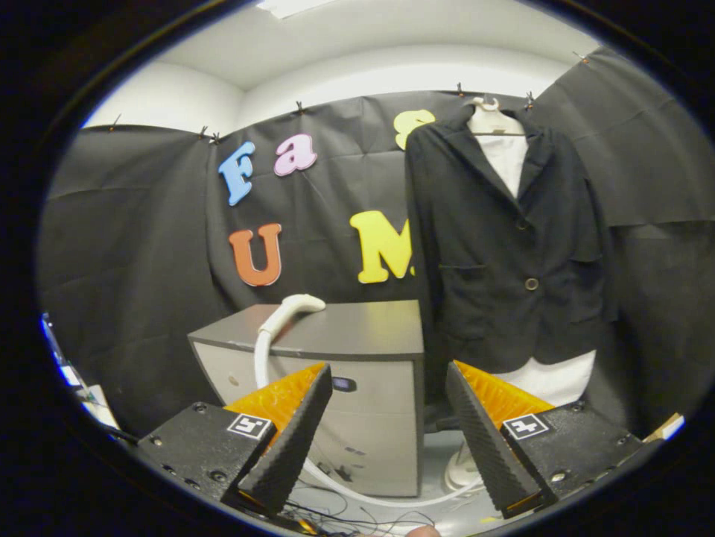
how far away is the surface at (466,185) from the surface at (366,406)
Give it in mm.
About 514 mm.
If I'm looking through this camera, how far away is the dark jacket at (507,247)? Give it in mm.
373 mm from the camera.
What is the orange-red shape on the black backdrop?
The letter U
Judging by depth only, is the surface at (466,185) nearer to the viewer than the surface at (403,239)? (Y/N)
Y
For the grey cabinet at (351,335) and the surface at (233,184), whose distance to the camera is larger?
The surface at (233,184) is the more distant one.
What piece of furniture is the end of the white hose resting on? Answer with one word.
Cabinet
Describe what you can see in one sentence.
A dark jacket over a white top hangs beside a low grey cabinet with a white hose on it, in front of black curtains with colourful letters, and two gripper jaws are in the foreground.
